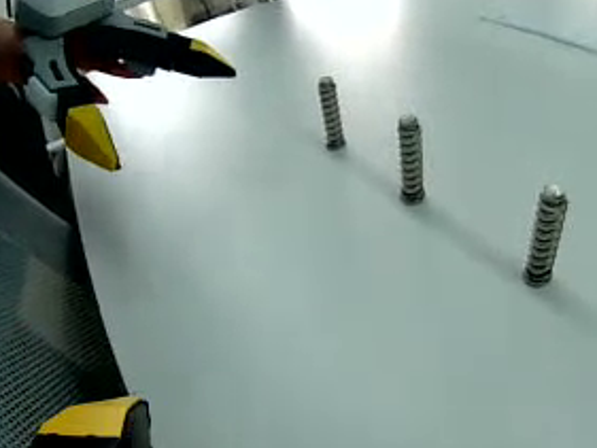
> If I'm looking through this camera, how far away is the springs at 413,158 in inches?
10.5 inches
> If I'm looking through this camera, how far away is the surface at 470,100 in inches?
14.8 inches
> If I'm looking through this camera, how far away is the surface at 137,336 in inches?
9.6 inches
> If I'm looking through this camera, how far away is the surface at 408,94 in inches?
16.0 inches
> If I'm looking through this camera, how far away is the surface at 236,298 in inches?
10.0 inches
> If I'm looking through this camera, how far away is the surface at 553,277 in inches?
8.4 inches
